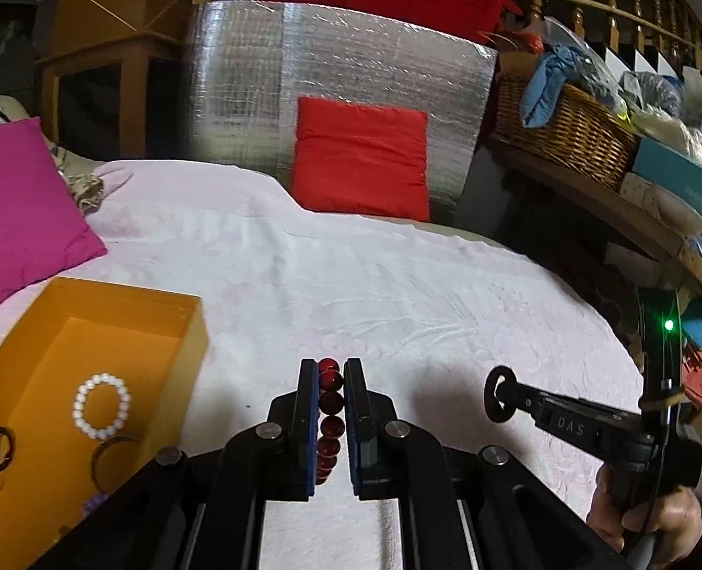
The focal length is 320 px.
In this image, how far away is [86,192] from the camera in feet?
1.448

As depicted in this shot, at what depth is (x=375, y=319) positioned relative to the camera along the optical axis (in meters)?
0.403

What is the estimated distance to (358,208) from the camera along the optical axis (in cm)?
83.0

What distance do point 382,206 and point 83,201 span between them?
0.723 meters

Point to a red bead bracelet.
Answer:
(329, 424)

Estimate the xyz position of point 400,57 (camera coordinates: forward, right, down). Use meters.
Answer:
(0.827, 0.172, -0.722)

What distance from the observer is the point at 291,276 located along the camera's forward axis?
454 millimetres

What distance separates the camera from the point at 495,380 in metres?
0.227

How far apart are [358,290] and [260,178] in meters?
0.387

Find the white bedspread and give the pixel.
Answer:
(378, 282)

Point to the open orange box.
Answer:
(64, 324)

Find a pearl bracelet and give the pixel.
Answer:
(101, 405)

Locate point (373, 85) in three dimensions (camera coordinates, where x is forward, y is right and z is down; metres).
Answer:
(0.881, 0.082, -0.635)

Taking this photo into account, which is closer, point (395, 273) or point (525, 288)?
point (395, 273)

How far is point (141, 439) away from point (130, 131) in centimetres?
88.5

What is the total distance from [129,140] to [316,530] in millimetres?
1008

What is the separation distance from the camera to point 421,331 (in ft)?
1.302

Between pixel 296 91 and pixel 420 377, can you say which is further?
pixel 296 91

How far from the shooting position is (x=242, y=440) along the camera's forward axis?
0.070m

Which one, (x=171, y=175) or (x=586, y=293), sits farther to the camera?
(x=586, y=293)

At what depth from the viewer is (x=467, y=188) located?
3.592ft
